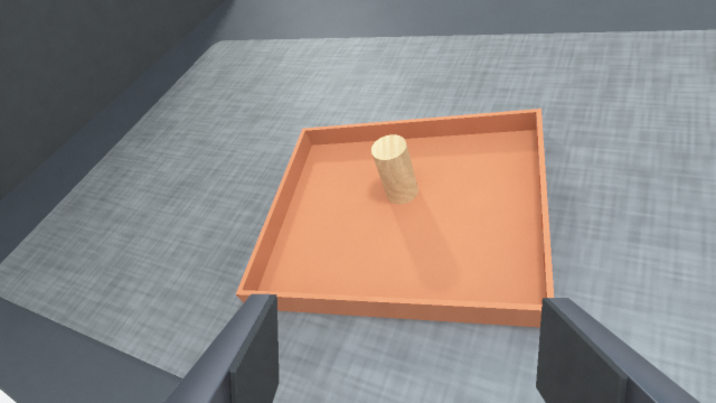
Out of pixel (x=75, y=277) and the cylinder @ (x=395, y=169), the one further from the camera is pixel (x=75, y=277).
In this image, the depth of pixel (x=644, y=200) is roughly three hundred thirty millimetres.
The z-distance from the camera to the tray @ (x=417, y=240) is three hundred fifty-eight millimetres.
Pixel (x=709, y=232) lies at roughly three hundred three millimetres from the camera.
